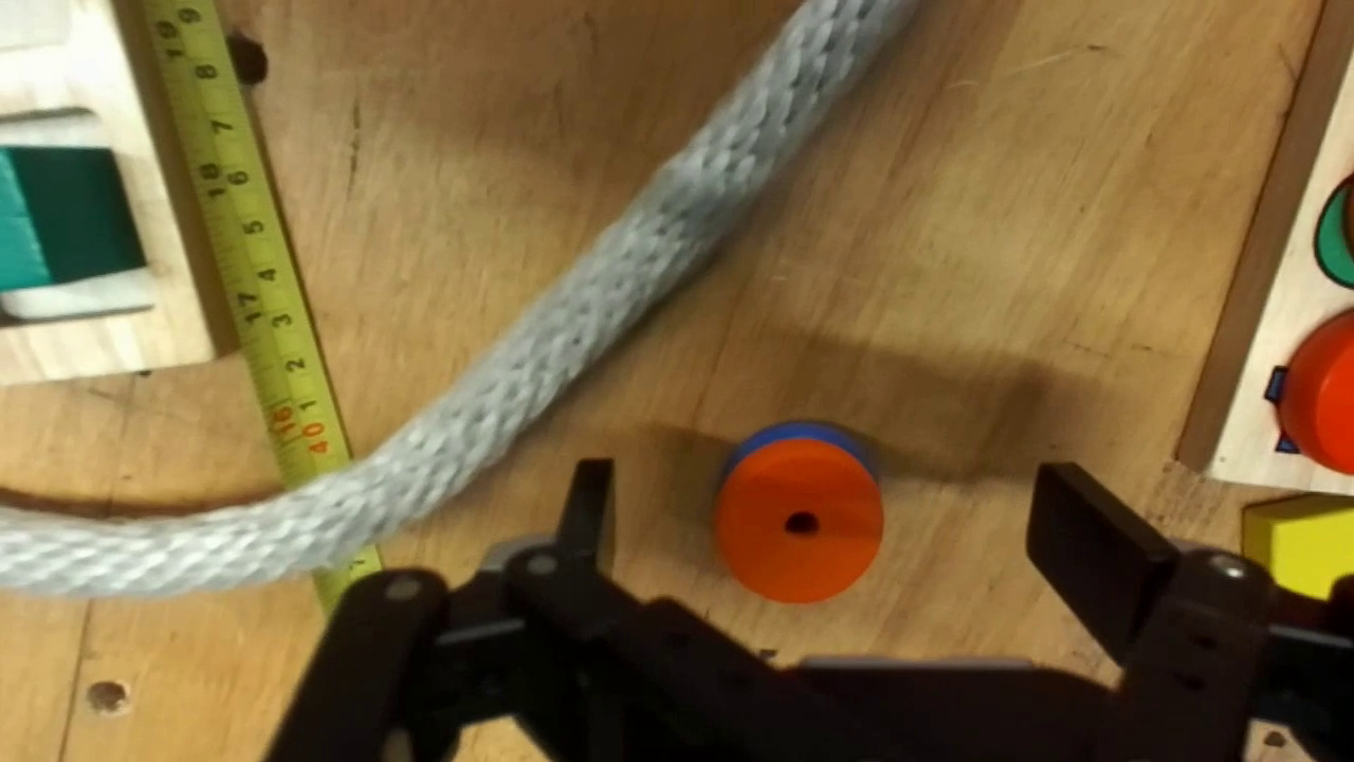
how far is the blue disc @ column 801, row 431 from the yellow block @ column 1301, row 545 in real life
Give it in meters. Approximately 0.123 m
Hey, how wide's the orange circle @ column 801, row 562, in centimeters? Approximately 3.8 cm
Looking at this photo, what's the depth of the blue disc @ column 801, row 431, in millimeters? Approximately 179 mm
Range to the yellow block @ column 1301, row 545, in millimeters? Approximately 185 mm
